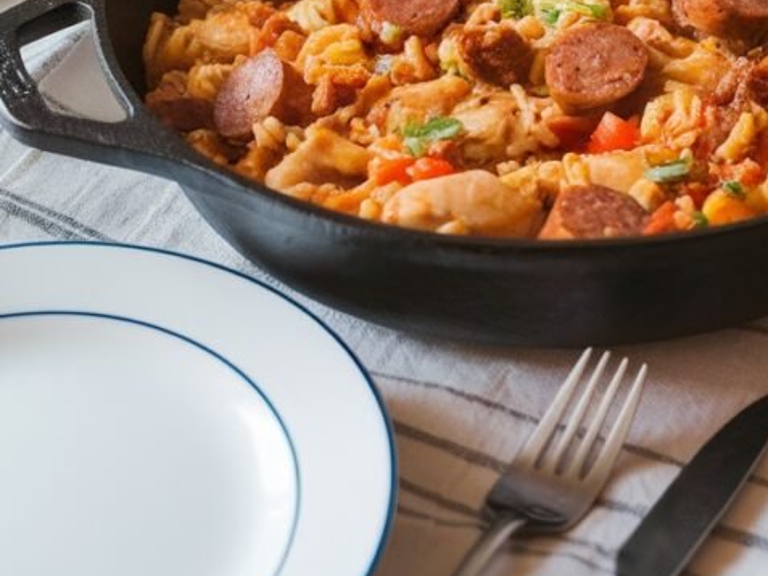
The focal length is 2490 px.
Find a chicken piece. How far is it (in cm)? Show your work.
Pixel: (466, 206)
Opposite edges: (387, 203), (541, 209)
Size in pixels = sqrt((541 - 387)^2 + (209 - 203)^2) = 154 px
Physical size: about 4.9 cm
Distance from the camera = focal length * physical size / size in pixels = 2490 * 4.9 / 154 = 79.2 cm
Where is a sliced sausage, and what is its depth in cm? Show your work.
Pixel: (593, 214)
Opposite edges: (546, 219), (643, 211)
Size in pixels = sqrt((643 - 546)^2 + (219 - 211)^2) = 97 px
Physical size: about 3.1 cm
Distance from the camera = focal length * physical size / size in pixels = 2490 * 3.1 / 97 = 79.6 cm
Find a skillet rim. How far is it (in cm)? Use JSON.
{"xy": [569, 248], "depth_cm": 72.8}
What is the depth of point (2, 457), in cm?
73.9
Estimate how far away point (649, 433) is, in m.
0.77
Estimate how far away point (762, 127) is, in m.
0.83
